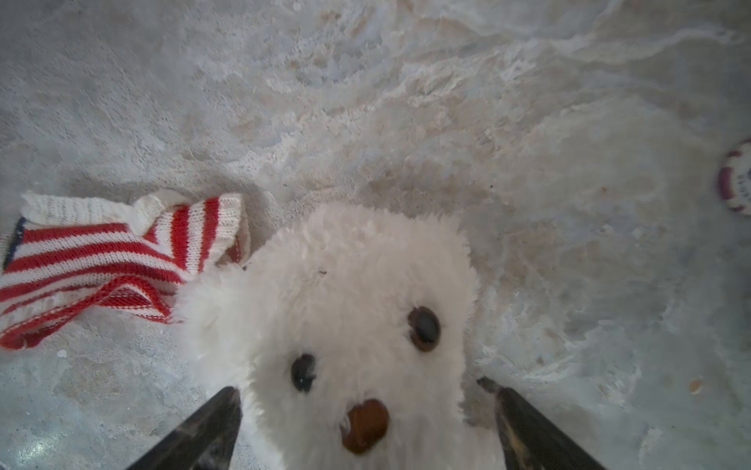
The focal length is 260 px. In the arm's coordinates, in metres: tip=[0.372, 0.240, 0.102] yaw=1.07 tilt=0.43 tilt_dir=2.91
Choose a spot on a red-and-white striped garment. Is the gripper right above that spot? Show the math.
Red-and-white striped garment: pixel (71, 268)
Where the gripper would land: (358, 404)
Gap right in the picture ≈ -0.201 m
Gap up in the picture ≈ 0.039 m
Picture right, in the arm's axes = (cos(yaw), sin(yaw)) = (cos(1.07), sin(1.07)) = (0.480, 0.877)
Picture up, in the arm's axes = (-sin(yaw), cos(yaw)) = (-0.877, 0.480)
Move = gap right × picture right + gap up × picture up = -0.201 × (0.480, 0.877) + 0.039 × (-0.877, 0.480) = (-0.131, -0.158) m
New position = tip + move = (0.372, 0.240) + (-0.131, -0.158) = (0.241, 0.082) m
Length of the move = √((-0.131)² + (-0.158)²) = 0.205 m
Lined up (within 0.02 m)? 0.205 ≥ 0.02, so no
